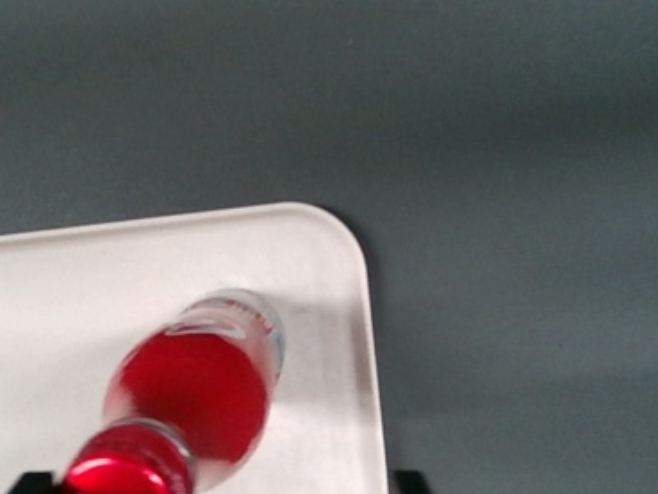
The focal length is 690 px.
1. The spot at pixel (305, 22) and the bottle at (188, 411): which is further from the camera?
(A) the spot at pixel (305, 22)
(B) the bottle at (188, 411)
A
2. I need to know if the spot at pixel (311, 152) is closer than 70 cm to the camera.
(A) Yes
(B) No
A
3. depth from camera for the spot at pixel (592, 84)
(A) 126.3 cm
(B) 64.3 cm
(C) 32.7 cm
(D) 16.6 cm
C
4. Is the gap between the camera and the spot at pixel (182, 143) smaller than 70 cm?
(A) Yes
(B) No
A
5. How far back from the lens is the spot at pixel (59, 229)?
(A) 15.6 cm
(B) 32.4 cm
B
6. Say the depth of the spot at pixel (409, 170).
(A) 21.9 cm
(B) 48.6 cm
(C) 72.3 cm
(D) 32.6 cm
D
